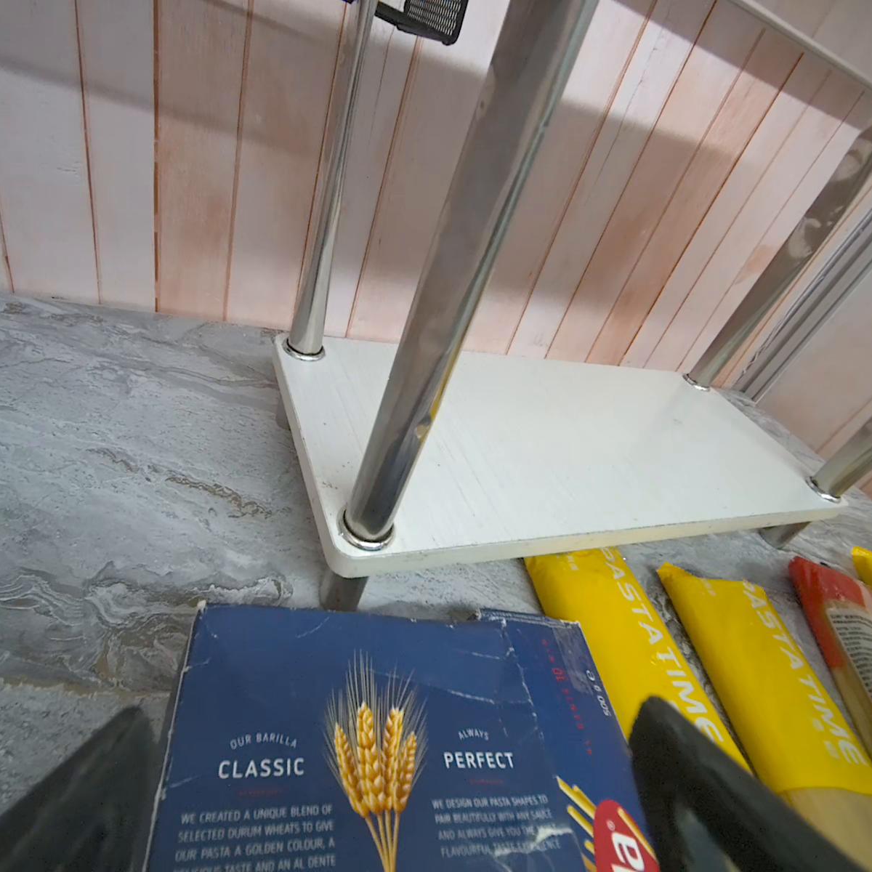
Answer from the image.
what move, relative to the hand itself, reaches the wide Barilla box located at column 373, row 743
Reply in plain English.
The displacement from the fingertips to the wide Barilla box located at column 373, row 743 in the end-effector frame is 0.8 centimetres left, 7.7 centimetres down and 4.6 centimetres forward.

